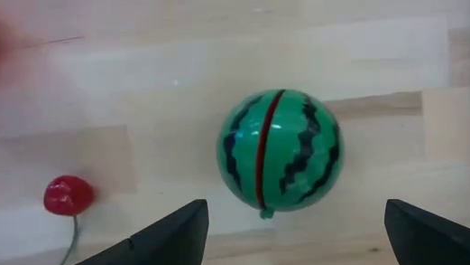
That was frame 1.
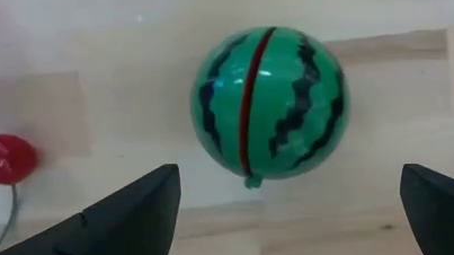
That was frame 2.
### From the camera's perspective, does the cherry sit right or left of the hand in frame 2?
left

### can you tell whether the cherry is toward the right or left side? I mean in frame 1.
left

